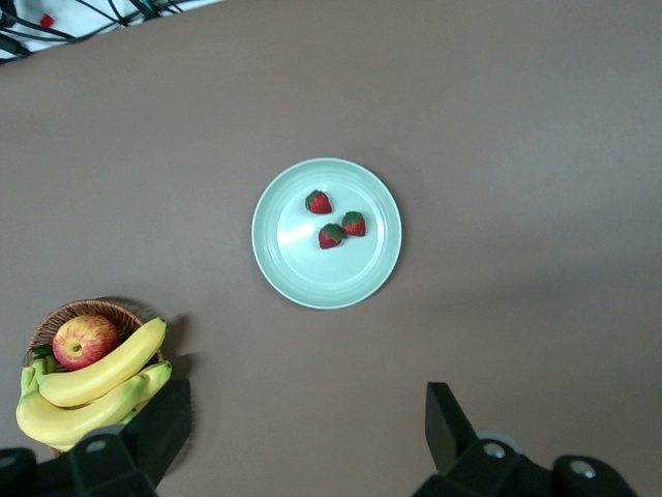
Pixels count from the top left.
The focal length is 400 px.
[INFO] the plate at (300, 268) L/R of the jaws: Left.
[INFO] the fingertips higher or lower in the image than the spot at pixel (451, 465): Higher.
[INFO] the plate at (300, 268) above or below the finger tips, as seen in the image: Above.
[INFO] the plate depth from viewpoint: 21.8 inches.
